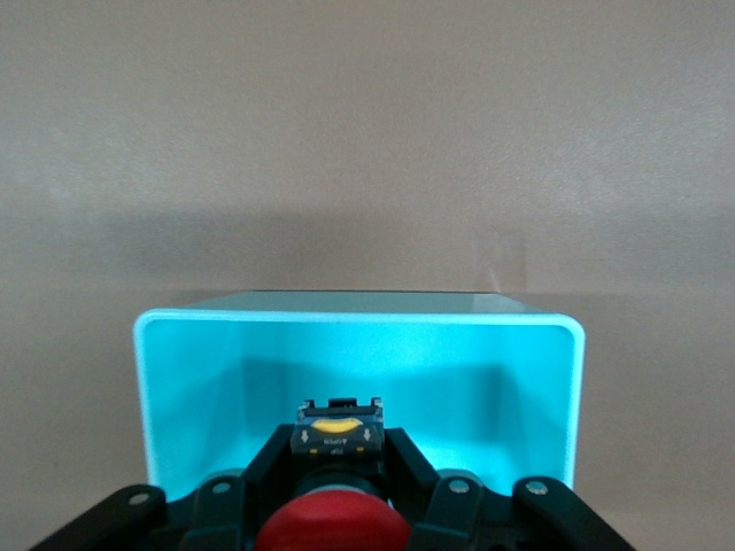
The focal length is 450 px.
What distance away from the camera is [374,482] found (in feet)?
0.406

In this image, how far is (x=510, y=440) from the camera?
0.673 ft

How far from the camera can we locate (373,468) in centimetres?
12.6

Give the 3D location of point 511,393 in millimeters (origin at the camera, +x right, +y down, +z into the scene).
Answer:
(65, 52, 204)

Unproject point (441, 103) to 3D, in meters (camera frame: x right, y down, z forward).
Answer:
(0.032, -0.079, 0.199)

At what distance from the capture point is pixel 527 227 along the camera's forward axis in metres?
0.206

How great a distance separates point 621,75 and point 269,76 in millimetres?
156

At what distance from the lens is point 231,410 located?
213 mm

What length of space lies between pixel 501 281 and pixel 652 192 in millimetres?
78

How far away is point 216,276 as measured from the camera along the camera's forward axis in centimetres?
21.8

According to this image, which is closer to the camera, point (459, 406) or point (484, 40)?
point (484, 40)

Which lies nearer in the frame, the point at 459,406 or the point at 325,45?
the point at 325,45

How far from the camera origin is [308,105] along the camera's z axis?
0.202 metres

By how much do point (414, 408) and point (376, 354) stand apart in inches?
1.35

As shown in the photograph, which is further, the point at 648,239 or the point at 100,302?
the point at 100,302

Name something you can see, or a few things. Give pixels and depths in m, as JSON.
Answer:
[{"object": "red button", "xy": [331, 532], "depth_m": 0.095}, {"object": "blue box", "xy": [357, 333], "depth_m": 0.220}]

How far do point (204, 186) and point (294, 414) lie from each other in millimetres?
122

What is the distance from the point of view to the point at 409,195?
0.677ft
